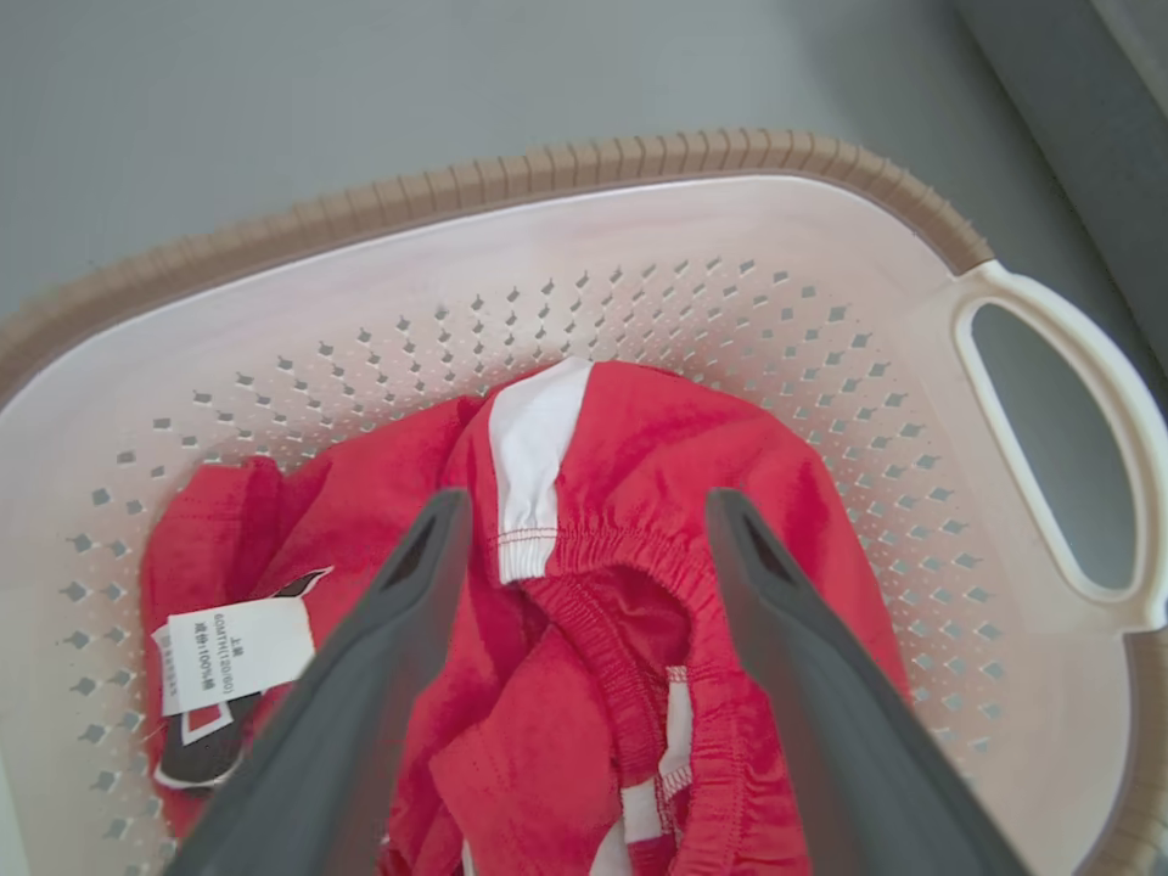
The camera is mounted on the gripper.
Would you say the basket or the white tag at pixel 243,649 is farther from the camera? Tell me briefly.

It would be the basket.

Before I do anything, I need to know how wide the white tag at pixel 243,649 is. Tell me briefly.

Roughly 1.0 in.

